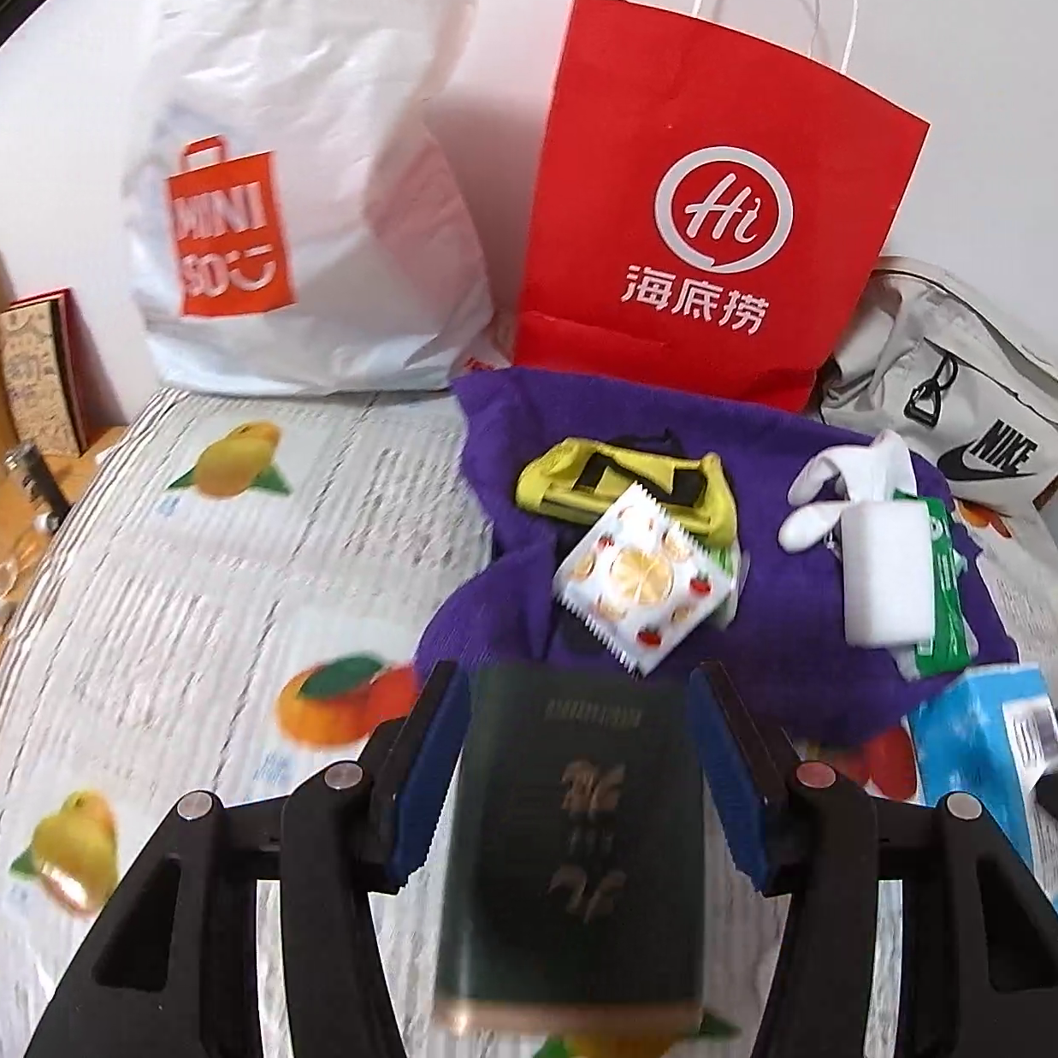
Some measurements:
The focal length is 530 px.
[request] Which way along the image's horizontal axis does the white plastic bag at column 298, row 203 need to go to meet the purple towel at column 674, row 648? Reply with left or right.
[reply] Right
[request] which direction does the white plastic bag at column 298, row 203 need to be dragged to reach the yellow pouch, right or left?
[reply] Right
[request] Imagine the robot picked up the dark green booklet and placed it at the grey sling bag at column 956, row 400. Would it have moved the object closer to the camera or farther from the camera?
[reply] Farther
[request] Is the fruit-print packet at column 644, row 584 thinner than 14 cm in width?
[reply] Yes
